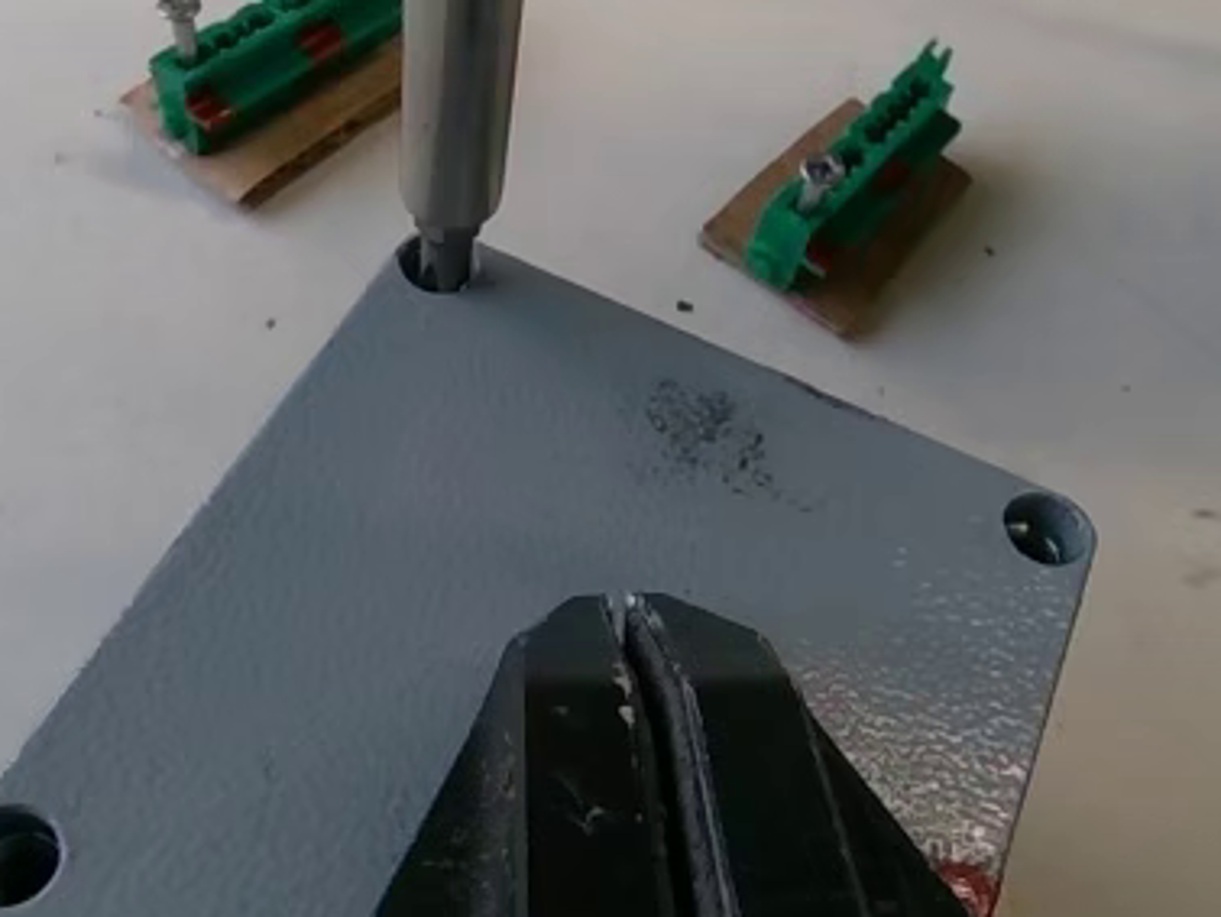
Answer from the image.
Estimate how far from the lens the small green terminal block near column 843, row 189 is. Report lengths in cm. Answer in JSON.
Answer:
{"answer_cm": 19.1}
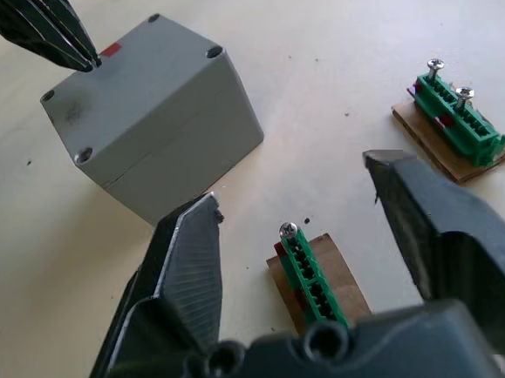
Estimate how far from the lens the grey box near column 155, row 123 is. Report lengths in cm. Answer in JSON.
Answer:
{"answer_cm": 13.5}
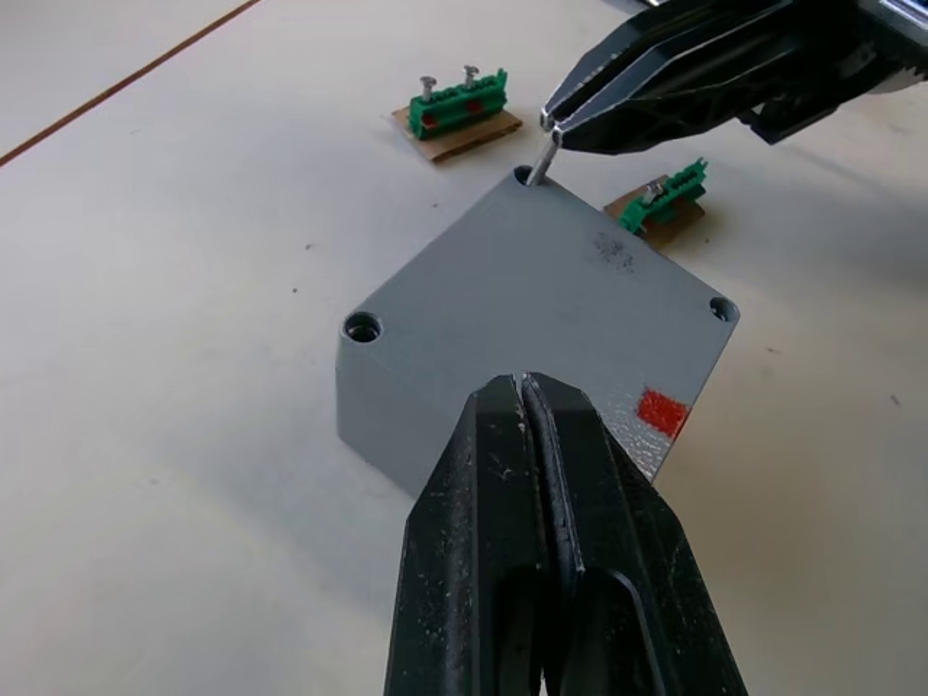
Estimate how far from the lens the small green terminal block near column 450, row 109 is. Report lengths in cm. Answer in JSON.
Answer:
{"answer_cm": 22.9}
